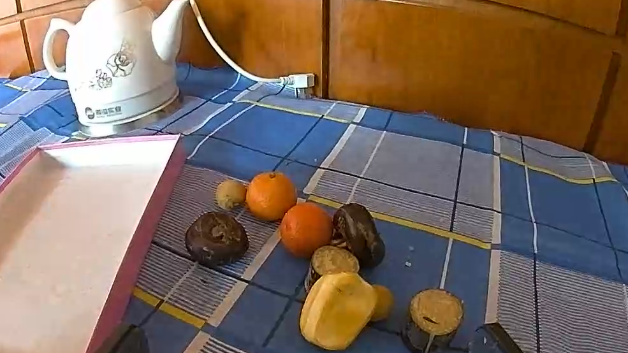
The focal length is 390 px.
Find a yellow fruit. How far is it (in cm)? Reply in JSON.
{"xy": [339, 305], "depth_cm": 22.2}
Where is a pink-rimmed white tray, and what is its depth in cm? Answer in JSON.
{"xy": [59, 242], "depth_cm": 28.6}
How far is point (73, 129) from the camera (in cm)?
47.1
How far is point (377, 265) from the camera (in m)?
0.275
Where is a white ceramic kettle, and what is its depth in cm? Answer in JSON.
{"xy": [123, 50], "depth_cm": 39.9}
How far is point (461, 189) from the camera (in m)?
0.362
